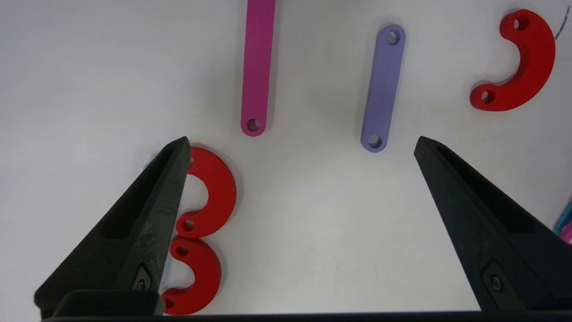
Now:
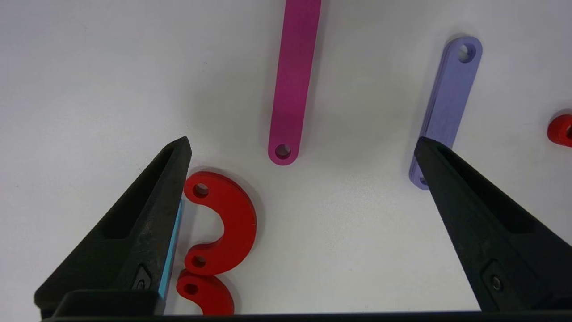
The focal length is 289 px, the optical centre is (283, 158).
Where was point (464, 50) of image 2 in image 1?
[392, 35]
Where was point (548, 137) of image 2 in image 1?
[471, 104]
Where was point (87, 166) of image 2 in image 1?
[92, 147]
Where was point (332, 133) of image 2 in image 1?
[293, 108]
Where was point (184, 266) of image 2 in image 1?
[176, 232]
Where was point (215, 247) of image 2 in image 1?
[201, 212]
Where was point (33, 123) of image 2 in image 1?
[47, 112]
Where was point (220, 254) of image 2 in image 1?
[206, 217]
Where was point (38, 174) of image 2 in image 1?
[51, 155]
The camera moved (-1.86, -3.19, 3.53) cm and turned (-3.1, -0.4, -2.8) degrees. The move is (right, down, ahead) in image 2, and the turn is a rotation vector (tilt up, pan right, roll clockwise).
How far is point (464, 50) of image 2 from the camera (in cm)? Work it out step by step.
Same point in image 1: (392, 35)
Lens distortion: small
With the camera's turn undone = (392, 35) rotated by (3.1, 0.4, 2.8) degrees = (403, 21)
Shift in x = 403 - 464 = -61 px
Pixels from centre = 403 - 283 = 120 px
Depth = (focal length × move right - pixels from centre × move ahead) / shift = (289 × (-1.86) - 120 × 3.53) / (-61) = (-537.54 - 423.6) / (-61) = -961.14 / (-61) = 15.8 cm
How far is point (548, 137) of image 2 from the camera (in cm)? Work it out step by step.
Same point in image 1: (471, 104)
Lens distortion: small
With the camera's turn undone = (471, 104) rotated by (3.1, 0.4, 2.8) degrees = (479, 97)
Shift in x = 479 - 548 = -69 px
Pixels from centre = 479 - 283 = 196 px
Depth = (focal length × move right - pixels from centre × move ahead) / shift = (289 × (-1.86) - 196 × 3.53) / (-69) = (-537.54 - 691.88) / (-69) = -1229.42 / (-69) = 17.8 cm
